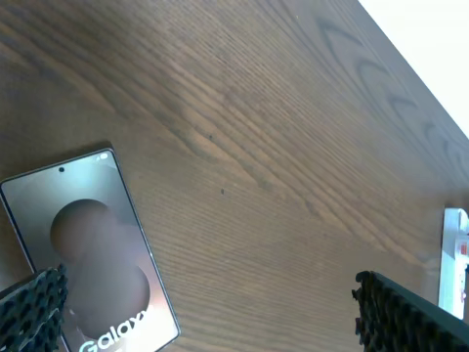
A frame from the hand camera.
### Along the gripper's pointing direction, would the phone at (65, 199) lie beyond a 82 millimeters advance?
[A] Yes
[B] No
A

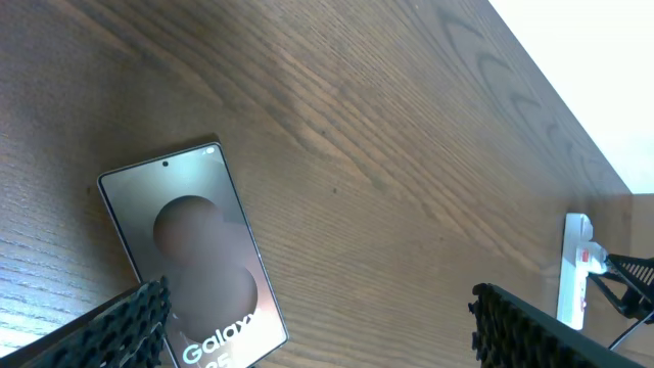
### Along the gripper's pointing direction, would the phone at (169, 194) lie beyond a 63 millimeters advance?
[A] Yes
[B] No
A

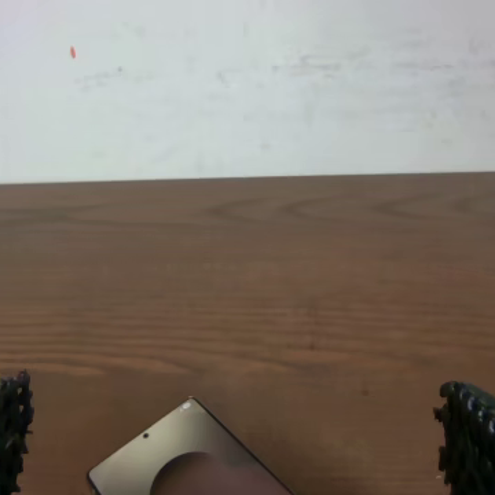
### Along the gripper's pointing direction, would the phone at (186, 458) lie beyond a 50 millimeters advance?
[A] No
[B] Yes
B

